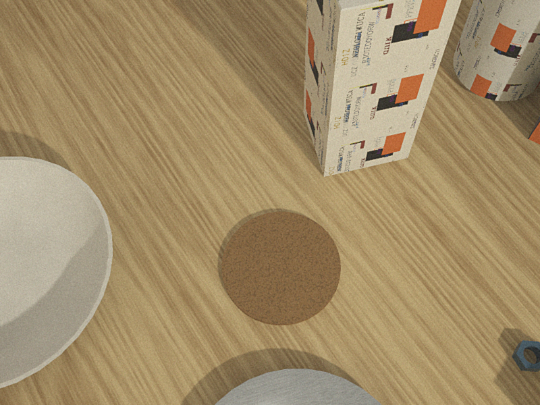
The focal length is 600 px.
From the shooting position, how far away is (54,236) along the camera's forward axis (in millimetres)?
475

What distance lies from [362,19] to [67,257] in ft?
0.942

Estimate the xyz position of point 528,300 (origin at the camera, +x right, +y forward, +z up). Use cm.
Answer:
(19.2, 44.4, -7.3)

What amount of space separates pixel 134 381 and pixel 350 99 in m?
0.250

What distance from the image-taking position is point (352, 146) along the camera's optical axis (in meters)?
0.461

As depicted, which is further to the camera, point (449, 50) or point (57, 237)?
point (449, 50)

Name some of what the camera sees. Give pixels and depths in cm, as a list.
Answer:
- nut (520, 357): 41.6 cm
- coaster (281, 268): 45.7 cm

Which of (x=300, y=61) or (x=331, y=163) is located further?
(x=300, y=61)

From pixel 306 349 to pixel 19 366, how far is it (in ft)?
0.658

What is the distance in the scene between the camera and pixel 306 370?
411 mm

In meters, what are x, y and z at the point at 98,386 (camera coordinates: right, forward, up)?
(-0.122, 0.426, -0.131)

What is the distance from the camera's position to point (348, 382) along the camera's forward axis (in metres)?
0.407

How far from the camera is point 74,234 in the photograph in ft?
1.537

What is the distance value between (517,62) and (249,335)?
0.298 meters

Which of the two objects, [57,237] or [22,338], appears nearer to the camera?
[22,338]

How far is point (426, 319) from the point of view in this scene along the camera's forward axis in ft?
1.444

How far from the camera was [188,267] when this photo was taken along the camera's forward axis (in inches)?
18.27

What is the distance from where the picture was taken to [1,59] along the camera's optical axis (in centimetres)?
56.3
